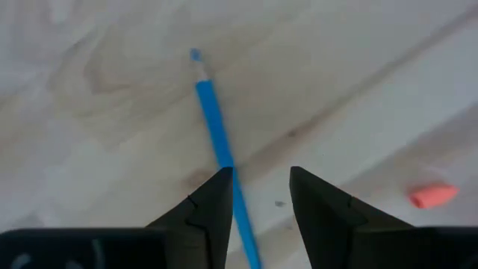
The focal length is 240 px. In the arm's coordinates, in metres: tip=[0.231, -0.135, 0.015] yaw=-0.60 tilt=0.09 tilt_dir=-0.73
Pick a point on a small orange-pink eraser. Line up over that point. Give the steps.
Small orange-pink eraser: pixel (434, 195)
Where the gripper would land: (255, 157)
Error right in the picture ≈ 0.103 m
Error up in the picture ≈ -0.025 m
Picture right, in the arm's axes = (cos(yaw), sin(yaw)) = (cos(-0.60), sin(-0.60)) = (0.825, -0.565)
Picture up, in the arm's axes = (-sin(yaw), cos(yaw)) = (0.565, 0.825)
Move = error right · picture right + error up · picture up = 0.103 · (0.825, -0.565) + (-0.025) · (0.565, 0.825) = (0.071, -0.079) m
New position = tip + move = (0.231, -0.135) + (0.071, -0.079) = (0.302, -0.214) m
Length of the move = √(0.071² + (-0.079)²) = 0.106 m
Lined up to begin with (within 0.02 m)? 0.106 ≥ 0.02, so no
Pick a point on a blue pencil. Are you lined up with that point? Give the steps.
Blue pencil: pixel (205, 86)
Where the gripper would land: (255, 157)
Error right in the picture ≈ -0.025 m
Error up in the picture ≈ 0.039 m
Picture right, in the arm's axes = (cos(yaw), sin(yaw)) = (cos(-0.60), sin(-0.60)) = (0.825, -0.565)
Picture up, in the arm's axes = (-sin(yaw), cos(yaw)) = (0.565, 0.825)
Move = error right · picture right + error up · picture up = -0.025 · (0.825, -0.565) + 0.039 · (0.565, 0.825) = (0.001, 0.046) m
New position = tip + move = (0.231, -0.135) + (0.001, 0.046) = (0.232, -0.089) m
Length of the move = √(0.001² + 0.046²) = 0.046 m
Lined up (within 0.02 m)? 0.046 ≥ 0.02, so no
